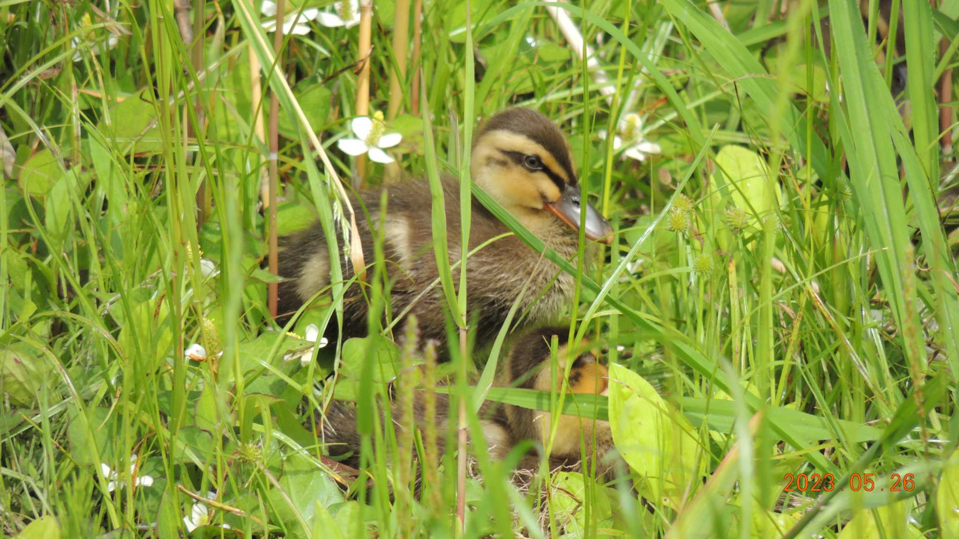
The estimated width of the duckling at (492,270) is 0.072 meters.
